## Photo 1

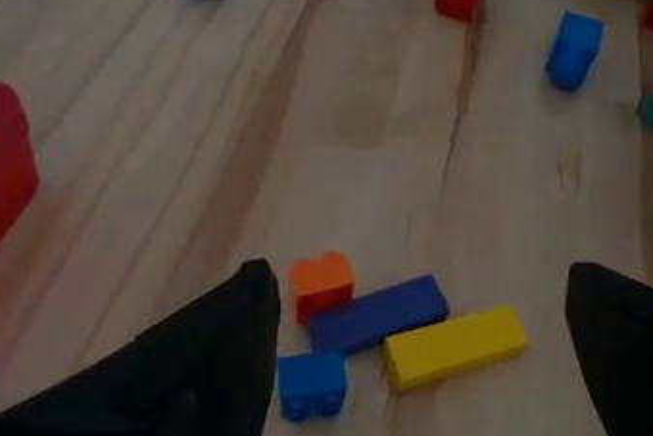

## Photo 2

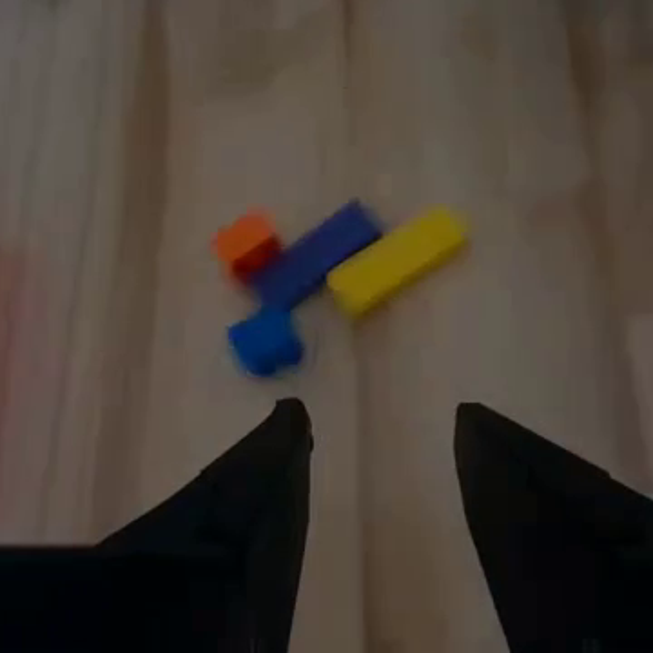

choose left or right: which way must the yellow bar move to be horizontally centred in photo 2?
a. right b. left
b
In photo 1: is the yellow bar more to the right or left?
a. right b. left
a
